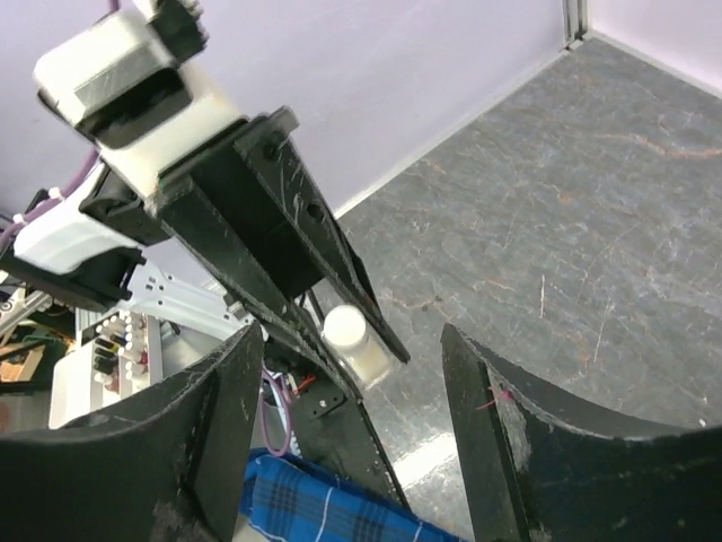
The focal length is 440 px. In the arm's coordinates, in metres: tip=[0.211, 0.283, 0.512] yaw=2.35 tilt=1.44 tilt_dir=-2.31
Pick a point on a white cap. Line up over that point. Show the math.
White cap: pixel (344, 324)
Going straight down, the gripper lands at: (530, 488)
Offset right in the picture ~ -0.010 m
Offset up in the picture ~ 0.010 m
Picture right, in the arm's axes = (cos(yaw), sin(yaw)) = (cos(2.35), sin(2.35)) = (-0.703, 0.711)
Picture up, in the arm's axes = (-sin(yaw), cos(yaw)) = (-0.711, -0.703)
Move = offset right * picture right + offset up * picture up = -0.010 * (-0.703, 0.711) + 0.010 * (-0.711, -0.703) = (0.000, -0.014) m
Goal = tip + move = (0.211, 0.283) + (0.000, -0.014) = (0.211, 0.269) m
Distance to move = sqrt(0.000**2 + (-0.014)**2) = 0.014 m
Lined up already (within 0.02 m)? 0.014 < 0.02, so yes
